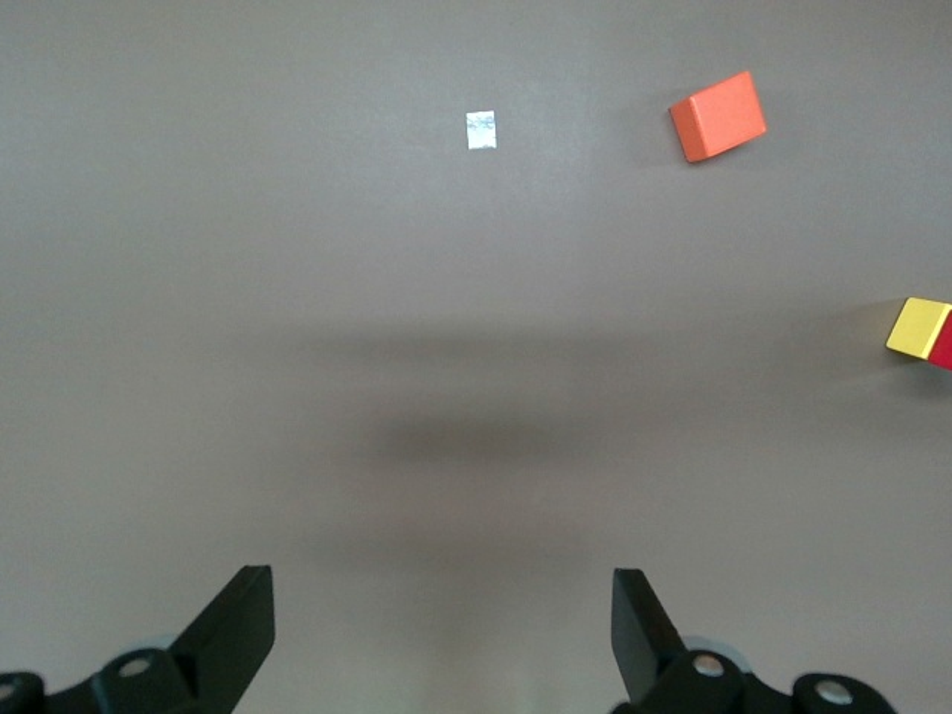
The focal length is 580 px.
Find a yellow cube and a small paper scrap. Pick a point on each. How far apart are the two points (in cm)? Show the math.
Yellow cube: pixel (917, 326), depth ≈ 50.7 cm
Small paper scrap: pixel (482, 133), depth ≈ 49.1 cm
Offset across the image ≈ 41.9 cm
Depth offset = 50.7 − 49.1 = 1.6 cm
Total distance = √(offset across the image² + depth offset²) = √(41.9² + 1.6²) = 41.9 cm
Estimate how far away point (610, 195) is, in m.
0.504
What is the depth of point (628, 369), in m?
0.544
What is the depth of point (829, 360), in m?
0.542
